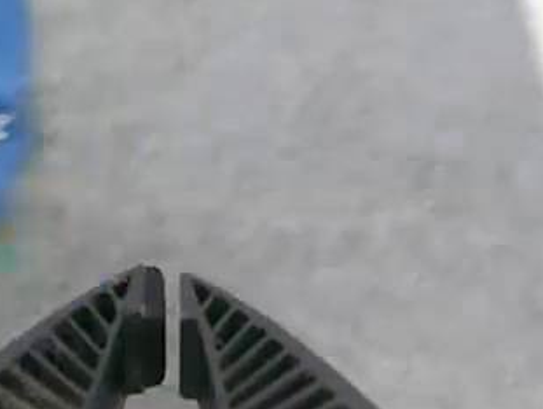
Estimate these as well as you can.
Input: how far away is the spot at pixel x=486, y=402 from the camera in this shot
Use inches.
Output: Around 17.9 inches.
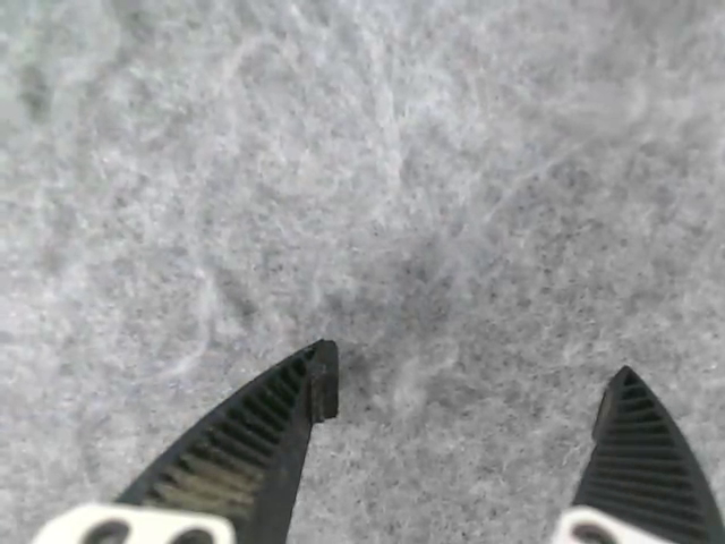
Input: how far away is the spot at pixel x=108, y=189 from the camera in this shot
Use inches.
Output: Around 4.4 inches.
